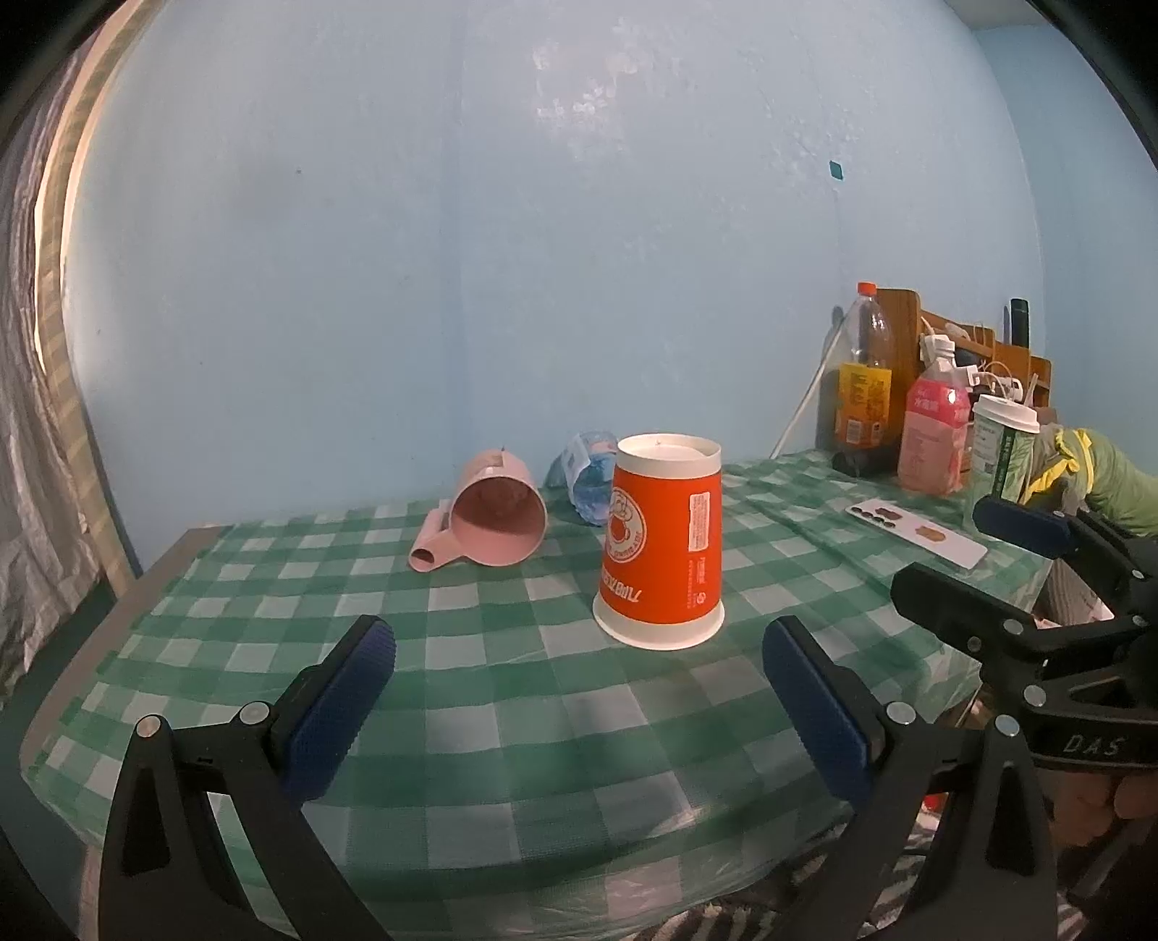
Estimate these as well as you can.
[request] Which is closer: the orange paper cup at 663,540, the pink plastic mug at 496,518?
[reply] orange paper cup
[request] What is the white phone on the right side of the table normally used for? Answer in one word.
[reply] Communication
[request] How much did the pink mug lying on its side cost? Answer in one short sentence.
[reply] The photo doesn't show what the mug cost, so I can't tell.
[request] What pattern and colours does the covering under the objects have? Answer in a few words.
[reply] Green and white checks
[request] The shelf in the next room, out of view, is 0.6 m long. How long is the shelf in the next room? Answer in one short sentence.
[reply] The shelf in the next room is 0.6 m long.
